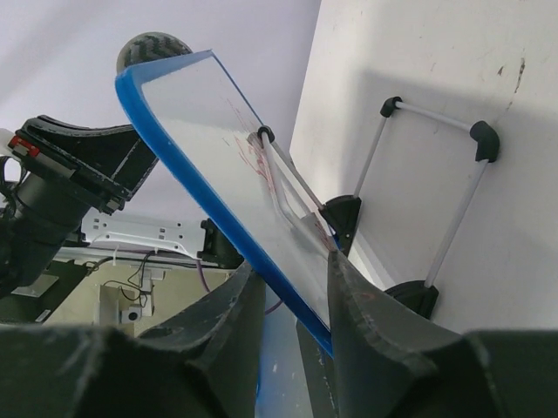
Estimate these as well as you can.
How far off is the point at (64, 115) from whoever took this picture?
~81.5 cm.
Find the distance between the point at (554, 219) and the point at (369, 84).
~28.1 cm.
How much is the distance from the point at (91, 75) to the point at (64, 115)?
~10.8 cm.
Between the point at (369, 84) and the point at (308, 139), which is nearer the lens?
The point at (369, 84).
